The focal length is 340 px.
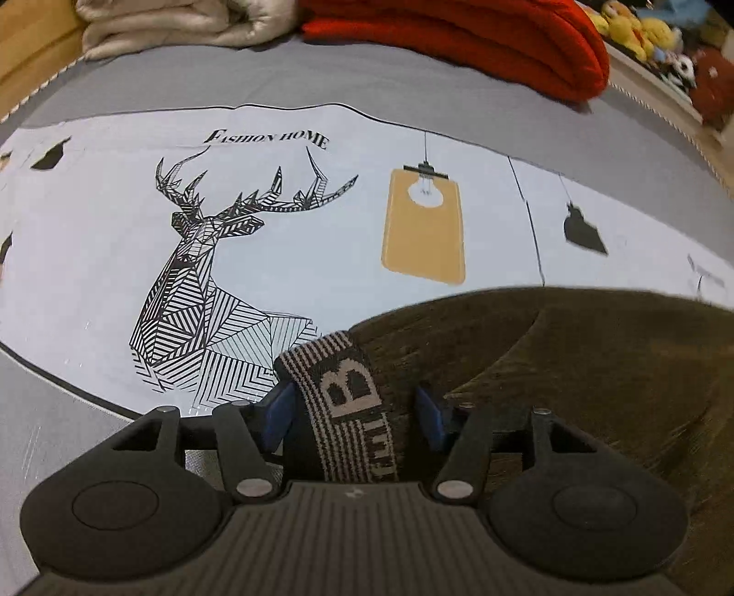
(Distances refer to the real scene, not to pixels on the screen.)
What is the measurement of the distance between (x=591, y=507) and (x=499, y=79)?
65.3 cm

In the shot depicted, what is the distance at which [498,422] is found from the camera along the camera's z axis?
9.3 centimetres

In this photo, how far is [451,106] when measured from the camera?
0.370 metres

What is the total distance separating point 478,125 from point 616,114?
590mm

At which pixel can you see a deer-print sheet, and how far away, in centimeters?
(206, 239), 21.9 centimeters

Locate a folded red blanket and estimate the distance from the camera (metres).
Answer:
(482, 41), 0.424 metres

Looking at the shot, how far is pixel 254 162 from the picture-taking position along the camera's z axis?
0.266 metres

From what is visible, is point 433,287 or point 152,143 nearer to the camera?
point 433,287

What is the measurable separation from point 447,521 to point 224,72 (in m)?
0.543

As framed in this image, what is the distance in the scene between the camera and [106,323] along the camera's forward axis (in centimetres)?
17.8

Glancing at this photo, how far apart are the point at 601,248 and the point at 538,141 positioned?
182 mm

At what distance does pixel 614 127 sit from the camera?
19.22 inches

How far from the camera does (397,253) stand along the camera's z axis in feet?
0.753

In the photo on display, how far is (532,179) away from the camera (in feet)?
1.006

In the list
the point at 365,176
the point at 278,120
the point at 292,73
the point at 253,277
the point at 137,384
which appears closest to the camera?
the point at 137,384

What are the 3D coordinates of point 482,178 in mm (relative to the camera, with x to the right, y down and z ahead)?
(119, -121, 292)

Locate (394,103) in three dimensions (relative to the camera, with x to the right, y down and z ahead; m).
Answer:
(0.045, -0.241, 0.353)

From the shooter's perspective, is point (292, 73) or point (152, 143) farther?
point (292, 73)

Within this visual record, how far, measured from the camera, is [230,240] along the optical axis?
0.722 feet

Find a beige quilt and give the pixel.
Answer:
(174, 27)
